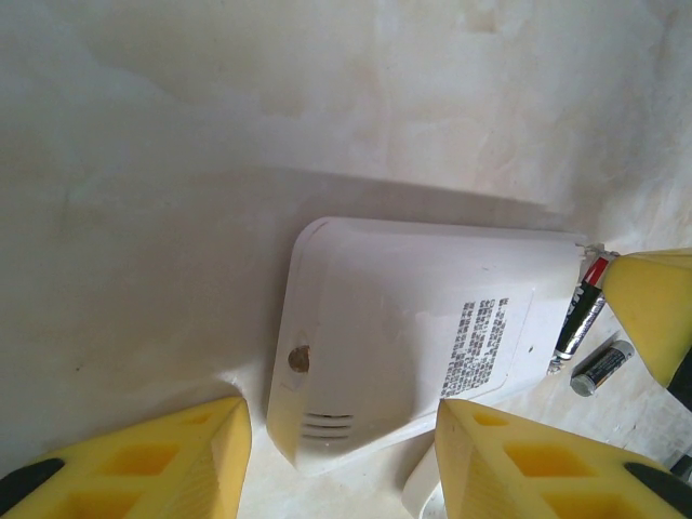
Suppose the loose battery at (602,368) moved straight down the image without any sideways drift. Would it end up in the right half of the frame?
Yes.
If I put my fingers on the right side of the loose battery at (602,368), from the camera's view, are they between the loose battery at (602,368) and the white remote control?
No.
When rendering a z-buffer whose values increase with distance from the camera, which has the larger value, the loose battery at (602,368) or the white remote control?
The loose battery.
Were both items moved onto the same ray from the camera without changing their distances, which would be the occluded one, the white remote control or the loose battery at (602,368)?
The loose battery.
